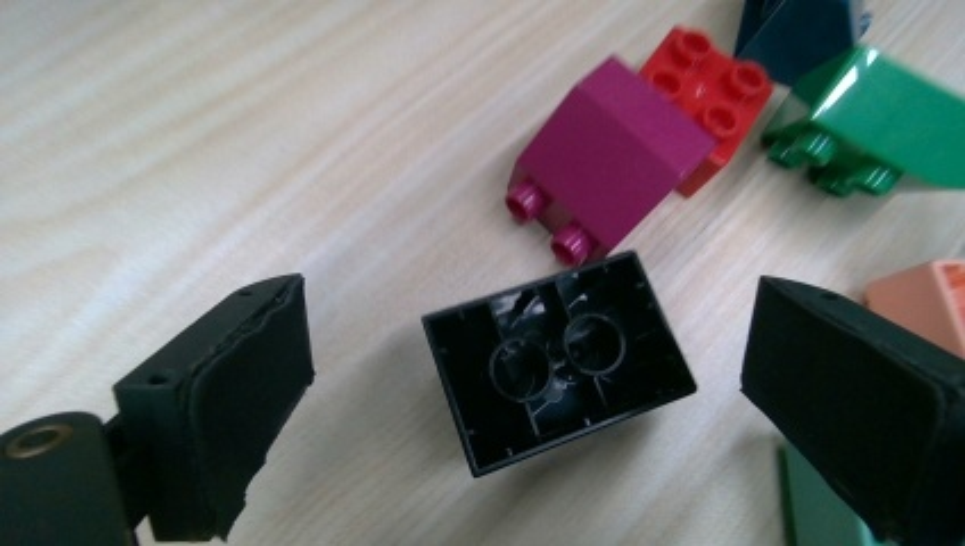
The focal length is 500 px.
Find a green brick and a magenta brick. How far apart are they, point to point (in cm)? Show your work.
Green brick: at (879, 119), depth ≈ 11.6 cm
Magenta brick: at (615, 153), depth ≈ 11.0 cm
Gap across the image ≈ 6.5 cm
Depth gap = 11.6 - 11.0 = 0.6 cm
Distance = √(gap across the image² + depth gap²) = √(6.5² + 0.6²) = 6.5 cm
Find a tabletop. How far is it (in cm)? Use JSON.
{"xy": [231, 137], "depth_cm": 13.3}
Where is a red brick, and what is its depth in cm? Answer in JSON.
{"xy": [711, 94], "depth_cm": 12.8}
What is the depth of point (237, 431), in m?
0.07
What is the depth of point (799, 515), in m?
0.11
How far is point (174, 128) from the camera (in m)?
0.13
